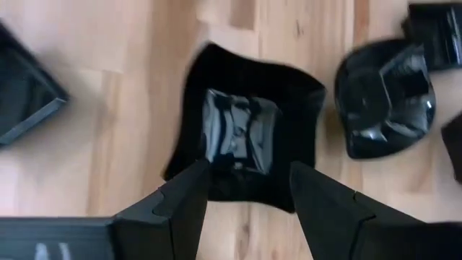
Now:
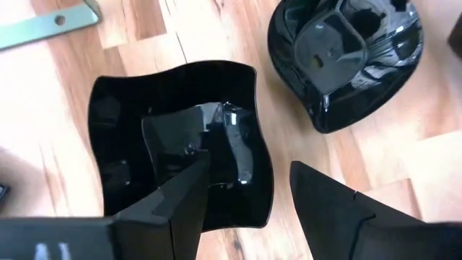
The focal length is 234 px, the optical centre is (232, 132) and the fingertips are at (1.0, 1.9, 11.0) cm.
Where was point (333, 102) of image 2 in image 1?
[359, 137]
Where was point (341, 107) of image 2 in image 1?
[363, 143]
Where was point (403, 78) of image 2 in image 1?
[409, 142]
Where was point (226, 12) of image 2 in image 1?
[303, 39]
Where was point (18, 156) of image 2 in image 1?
[83, 76]
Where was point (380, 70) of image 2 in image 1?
[397, 128]
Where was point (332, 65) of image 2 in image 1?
[367, 109]
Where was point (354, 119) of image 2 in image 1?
[372, 156]
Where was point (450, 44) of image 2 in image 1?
[442, 134]
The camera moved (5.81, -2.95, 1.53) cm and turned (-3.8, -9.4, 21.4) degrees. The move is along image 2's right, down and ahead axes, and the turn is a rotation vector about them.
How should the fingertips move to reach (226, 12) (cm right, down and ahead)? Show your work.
Same point in image 1: (303, 39)
Lens distortion: small
Without the rotation = (303, 39) rotated by (3.8, 9.4, -21.4) degrees = (303, -14)
Parallax in x = 303 - 226 = 77 px
Pixels from centre = 303 - 232 = 71 px
Depth = (focal length × move right - pixels from centre × move ahead) / parallax = (234 × 5.81 - 71 × 1.53) / 77 = (1359.54 - 108.63) / 77 = 1250.91 / 77 = 16.2 cm
Right of the camera = (x - centre x) × depth / focal length = (226 - 232) × 16.2 / 234 = -0.4 cm
Down from the camera = (y - centre y) × depth / focal length = (12 - 132) × 16.2 / 234 = -8.3 cm
Offset = (right, down, depth) - fingertips = (-0.4, -8.3, 16.2) - (1.0, 1.9, 11.0) = (-1.4, -10.2, 5.2) cm
If I closed now, would that point be between the fingertips? no
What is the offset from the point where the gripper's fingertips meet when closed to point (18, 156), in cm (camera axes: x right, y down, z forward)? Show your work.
Same point in image 1: (83, 76)
Lens distortion: small
Without the rotation = (83, 76) rotated by (3.8, 9.4, -21.4) degrees = (119, 113)
Parallax in x = 119 - 18 = 101 px
Pixels from centre = 119 - 232 = -113 px
Depth = (focal length × move right - pixels from centre × move ahead) / parallax = (234 × 5.81 - (-113) × 1.53) / 101 = (1359.54 - (-172.89)) / 101 = 1532.43 / 101 = 15.2 cm
Right of the camera ≈ -14.1 cm
Down from the camera ≈ 1.6 cm
Offset = (right, down, depth) - fingertips = (-14.1, 1.6, 15.2) - (1.0, 1.9, 11.0) = (-15.1, -0.3, 4.2) cm
If I closed now, would that point be between the fingertips? no
